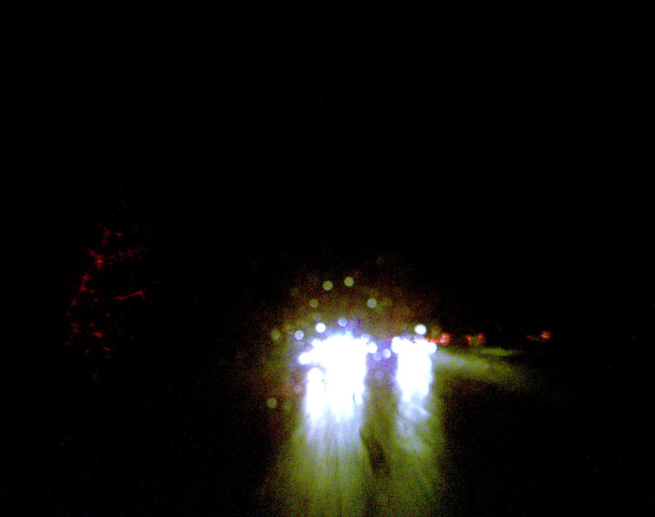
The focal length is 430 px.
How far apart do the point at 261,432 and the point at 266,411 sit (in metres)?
2.56

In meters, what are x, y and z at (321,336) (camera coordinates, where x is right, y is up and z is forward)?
(-0.40, -5.12, 28.53)

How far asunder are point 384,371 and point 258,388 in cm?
778

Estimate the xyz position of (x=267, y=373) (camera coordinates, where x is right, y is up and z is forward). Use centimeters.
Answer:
(-319, -599, 2214)

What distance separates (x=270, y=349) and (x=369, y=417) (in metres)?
39.8

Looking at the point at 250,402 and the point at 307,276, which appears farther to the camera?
the point at 307,276

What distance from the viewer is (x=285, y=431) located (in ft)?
25.2

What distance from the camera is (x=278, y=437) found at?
23.7 feet

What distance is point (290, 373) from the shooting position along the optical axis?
71.9 feet

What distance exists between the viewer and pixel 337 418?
8676mm

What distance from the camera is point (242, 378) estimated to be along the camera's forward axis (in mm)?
19592

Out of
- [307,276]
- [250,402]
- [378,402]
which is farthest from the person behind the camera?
[307,276]

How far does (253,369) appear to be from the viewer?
26.7 m

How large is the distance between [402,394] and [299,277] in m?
42.1

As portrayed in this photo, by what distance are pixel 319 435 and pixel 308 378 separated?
11.5 metres

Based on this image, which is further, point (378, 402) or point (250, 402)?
point (250, 402)

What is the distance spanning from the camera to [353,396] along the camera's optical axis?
12118mm

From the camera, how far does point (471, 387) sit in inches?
523

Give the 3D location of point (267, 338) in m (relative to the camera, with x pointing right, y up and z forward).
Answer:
(-6.58, -8.62, 46.65)

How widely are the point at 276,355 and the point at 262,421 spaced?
113 feet

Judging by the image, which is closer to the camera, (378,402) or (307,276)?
(378,402)

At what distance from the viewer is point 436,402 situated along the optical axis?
10.5 metres

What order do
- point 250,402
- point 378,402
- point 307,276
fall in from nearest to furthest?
point 378,402 → point 250,402 → point 307,276
